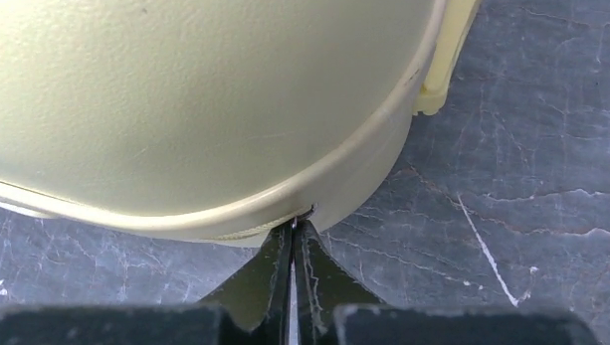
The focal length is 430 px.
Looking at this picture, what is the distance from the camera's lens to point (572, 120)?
0.810 ft

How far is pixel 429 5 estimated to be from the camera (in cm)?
11.9

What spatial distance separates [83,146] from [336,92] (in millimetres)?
61

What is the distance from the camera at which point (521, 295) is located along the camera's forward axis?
223 mm

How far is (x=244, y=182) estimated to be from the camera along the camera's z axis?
117 millimetres

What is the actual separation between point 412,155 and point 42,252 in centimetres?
25.7

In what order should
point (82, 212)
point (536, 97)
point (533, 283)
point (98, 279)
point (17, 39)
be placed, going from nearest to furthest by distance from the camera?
1. point (17, 39)
2. point (82, 212)
3. point (533, 283)
4. point (536, 97)
5. point (98, 279)

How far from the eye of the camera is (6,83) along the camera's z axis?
0.085 m

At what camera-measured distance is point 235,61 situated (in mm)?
90

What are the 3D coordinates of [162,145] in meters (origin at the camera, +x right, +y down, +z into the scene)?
(-0.033, -0.006, 0.100)

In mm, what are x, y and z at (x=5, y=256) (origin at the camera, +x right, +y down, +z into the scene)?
(-212, 59, 297)

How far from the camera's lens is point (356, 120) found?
4.76 inches

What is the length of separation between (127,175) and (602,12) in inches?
11.53

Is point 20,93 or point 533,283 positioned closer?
point 20,93

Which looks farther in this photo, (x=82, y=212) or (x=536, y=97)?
(x=536, y=97)

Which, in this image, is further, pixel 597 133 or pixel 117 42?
pixel 597 133

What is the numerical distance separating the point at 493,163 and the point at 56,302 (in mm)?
288

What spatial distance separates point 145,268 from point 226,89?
0.212 metres

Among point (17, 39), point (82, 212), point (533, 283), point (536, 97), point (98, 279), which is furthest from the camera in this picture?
point (98, 279)

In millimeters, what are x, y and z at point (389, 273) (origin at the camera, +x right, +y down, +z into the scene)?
(47, 57, 240)

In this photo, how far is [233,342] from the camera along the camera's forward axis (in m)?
0.039

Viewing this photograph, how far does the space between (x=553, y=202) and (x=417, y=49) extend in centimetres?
16.0

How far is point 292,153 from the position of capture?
11.6cm
